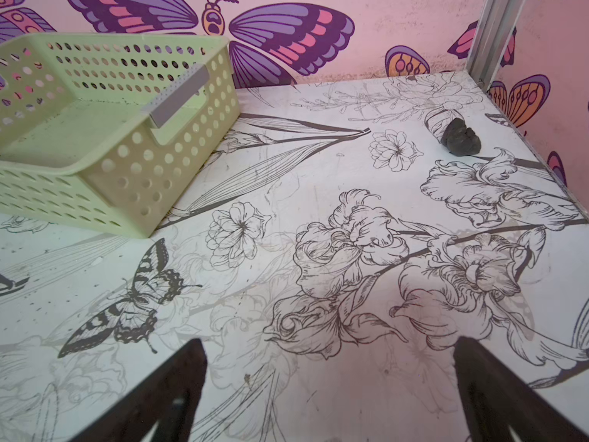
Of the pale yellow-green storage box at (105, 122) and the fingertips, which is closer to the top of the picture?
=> the pale yellow-green storage box at (105, 122)
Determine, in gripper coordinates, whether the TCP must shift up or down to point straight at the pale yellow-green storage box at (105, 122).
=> up
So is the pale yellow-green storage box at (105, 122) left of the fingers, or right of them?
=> left
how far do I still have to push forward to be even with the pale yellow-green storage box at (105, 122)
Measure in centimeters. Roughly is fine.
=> roughly 29 cm
